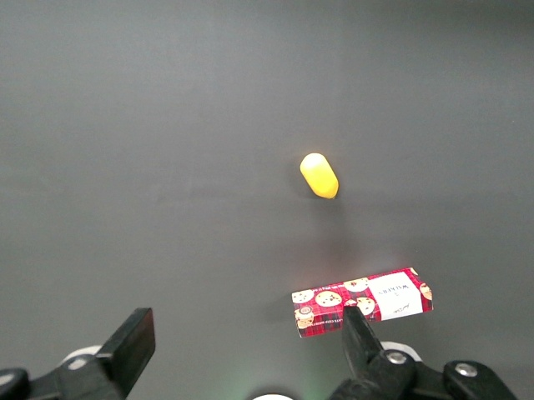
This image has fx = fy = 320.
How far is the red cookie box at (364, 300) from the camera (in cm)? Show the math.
True span ≈ 24.5 cm
Endpoints: (295, 315), (428, 287)
Span in the image = √((428 - 295)² + (315 - 287)²) = 136 px
Distance from the camera = focal length · true span / span in the image = 320 · 24.5 / 136 = 57.6 cm
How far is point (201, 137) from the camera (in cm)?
57.0
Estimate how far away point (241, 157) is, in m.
0.578
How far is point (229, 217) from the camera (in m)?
0.602
